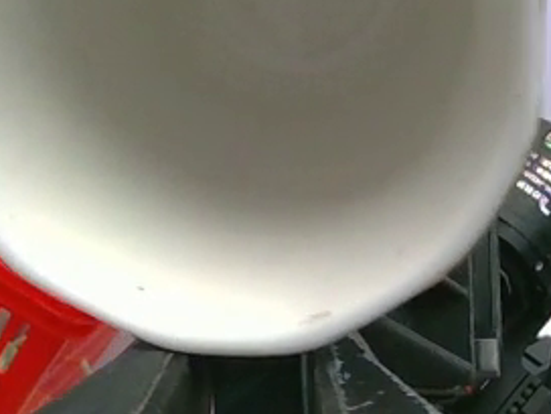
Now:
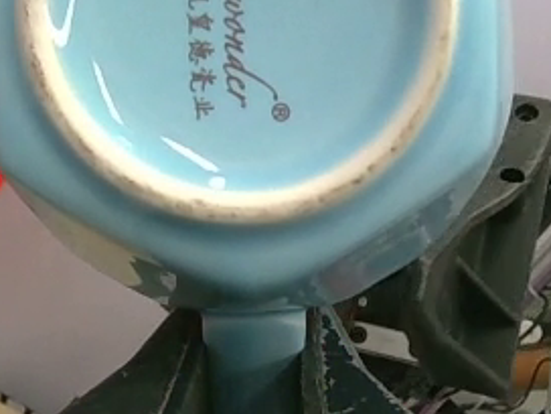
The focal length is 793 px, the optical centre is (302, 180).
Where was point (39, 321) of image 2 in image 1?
hidden
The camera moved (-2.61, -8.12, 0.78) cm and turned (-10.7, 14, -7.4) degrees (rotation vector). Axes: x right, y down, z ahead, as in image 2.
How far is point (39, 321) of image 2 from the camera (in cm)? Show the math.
Match in image 1: hidden, so can't triangulate
Estimated depth ~ 82.1 cm
